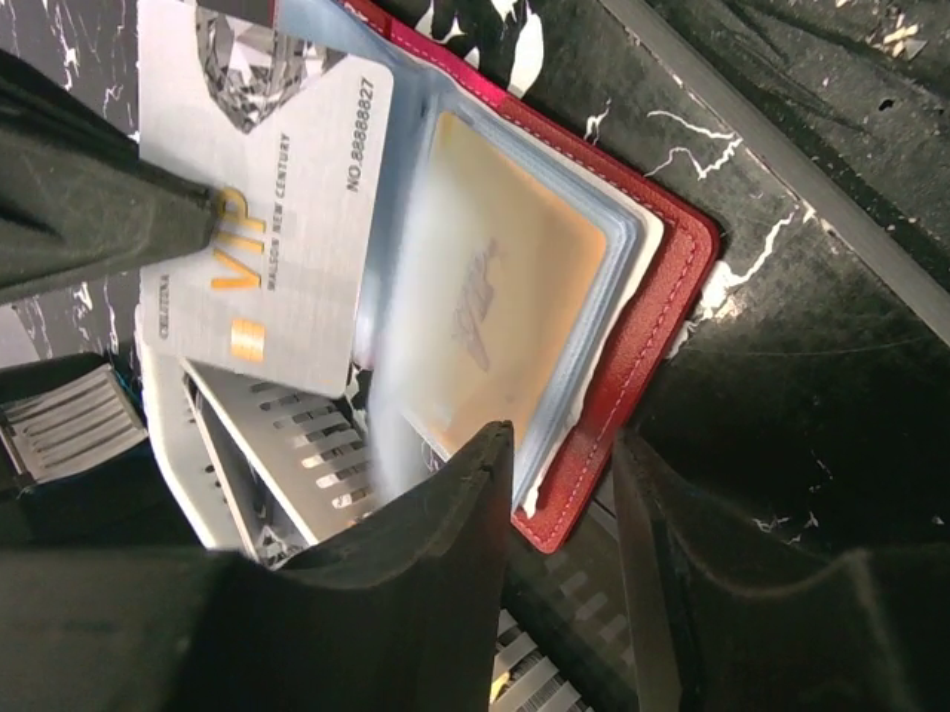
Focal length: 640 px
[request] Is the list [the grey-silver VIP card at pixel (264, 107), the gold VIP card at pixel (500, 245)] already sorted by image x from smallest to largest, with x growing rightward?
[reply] yes
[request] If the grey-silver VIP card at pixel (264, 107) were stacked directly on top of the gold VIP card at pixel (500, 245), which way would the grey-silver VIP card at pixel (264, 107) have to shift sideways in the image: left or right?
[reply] right
